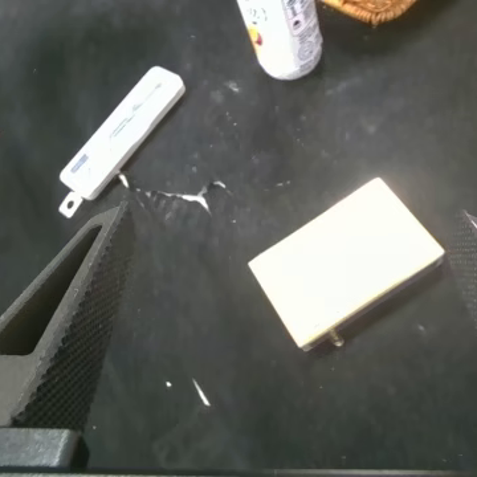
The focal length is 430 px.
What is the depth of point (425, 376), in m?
0.231
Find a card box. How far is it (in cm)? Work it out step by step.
Location: (347, 260)
Endpoints: (275, 307), (412, 215)
Size in pixels = √((412 − 275)² + (307 − 215)²) = 165 px
Real size ≈ 9.6 cm
Distance = focal length × real size ÷ size in pixels = 430 × 9.6 ÷ 165 = 25.0 cm
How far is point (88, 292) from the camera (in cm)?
9.5
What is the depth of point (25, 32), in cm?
46.3
